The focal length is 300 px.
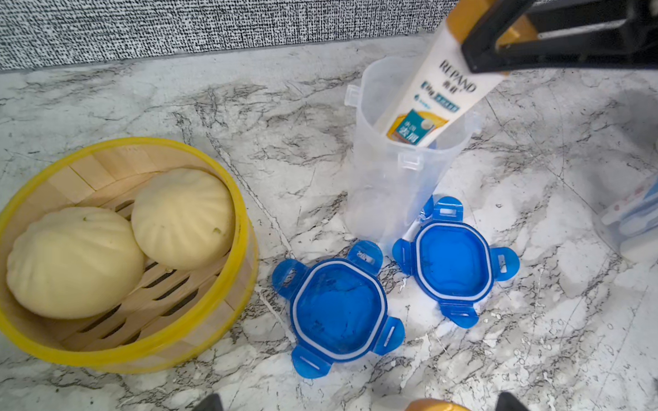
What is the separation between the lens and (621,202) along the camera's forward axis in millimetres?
301

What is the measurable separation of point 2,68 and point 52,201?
22.4 centimetres

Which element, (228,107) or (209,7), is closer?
(228,107)

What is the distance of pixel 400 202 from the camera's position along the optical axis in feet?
0.758

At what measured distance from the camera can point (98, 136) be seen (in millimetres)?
335

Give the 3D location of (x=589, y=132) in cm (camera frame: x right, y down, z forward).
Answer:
(35.1, -9.1, 39.3)

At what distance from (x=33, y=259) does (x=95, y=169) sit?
8.5 cm

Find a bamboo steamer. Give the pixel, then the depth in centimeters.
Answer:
[120, 354], 18.4 centimeters

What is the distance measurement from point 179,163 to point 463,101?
22.3 centimetres

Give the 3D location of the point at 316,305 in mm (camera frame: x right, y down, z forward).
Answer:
(-10, 84, 263)

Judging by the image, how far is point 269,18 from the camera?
43.1 cm

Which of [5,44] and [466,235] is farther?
[5,44]

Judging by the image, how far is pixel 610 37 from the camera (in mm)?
111

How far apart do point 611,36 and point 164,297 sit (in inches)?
11.49

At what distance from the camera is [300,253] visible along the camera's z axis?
0.944 feet

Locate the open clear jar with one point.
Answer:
(402, 165)

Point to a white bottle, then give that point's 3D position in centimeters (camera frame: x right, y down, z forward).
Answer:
[430,94], at (5.7, -5.7, 17.1)

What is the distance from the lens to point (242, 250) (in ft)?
0.744

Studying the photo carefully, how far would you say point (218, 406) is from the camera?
8.8 centimetres

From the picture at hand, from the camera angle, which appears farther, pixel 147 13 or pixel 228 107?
pixel 147 13
